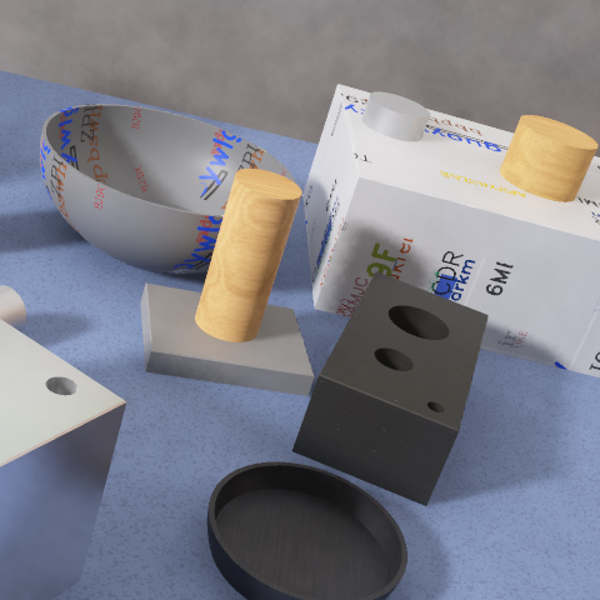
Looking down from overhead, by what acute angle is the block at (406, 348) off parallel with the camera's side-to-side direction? Roughly 74°.
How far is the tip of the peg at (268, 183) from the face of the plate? Roughly 6 centimeters.
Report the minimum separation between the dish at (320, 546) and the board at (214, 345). Roughly 6 centimeters.
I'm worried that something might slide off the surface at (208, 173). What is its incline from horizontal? Roughly 61°.
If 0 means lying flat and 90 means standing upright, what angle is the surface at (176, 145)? Roughly 74°.
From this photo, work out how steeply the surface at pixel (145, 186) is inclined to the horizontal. Roughly 40°.
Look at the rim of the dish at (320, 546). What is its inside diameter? Roughly 6 centimeters.
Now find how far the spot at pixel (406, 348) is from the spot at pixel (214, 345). Roughly 7 centimeters.
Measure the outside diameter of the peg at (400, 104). Roughly 3 centimeters.
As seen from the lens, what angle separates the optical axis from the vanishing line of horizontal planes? Roughly 26°.
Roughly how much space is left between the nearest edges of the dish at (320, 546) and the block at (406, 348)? Roughly 2 centimeters.
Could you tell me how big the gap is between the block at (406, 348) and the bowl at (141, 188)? Roughly 5 centimeters.
